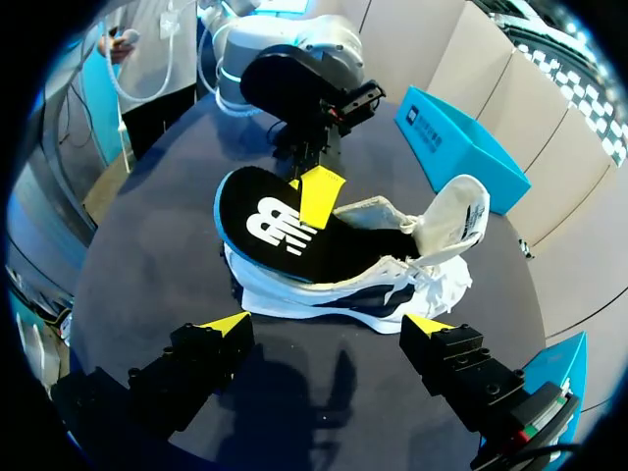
| pixel (x=288, y=132) distance to camera | 19 cm |
| estimated depth of pixel (x=253, y=171) | 12 cm |
| the tongue label seen at (x=473, y=212) distance from pixel (x=328, y=413) | 23 cm |
| pixel (x=406, y=291) depth value | 18 cm |
| viewer distance to pixel (x=328, y=413) | 16 cm |
| distance pixel (x=253, y=171) to pixel (x=327, y=229) | 7 cm |
| sensor-to-tongue label seen at (x=473, y=212) distance | 12 cm |
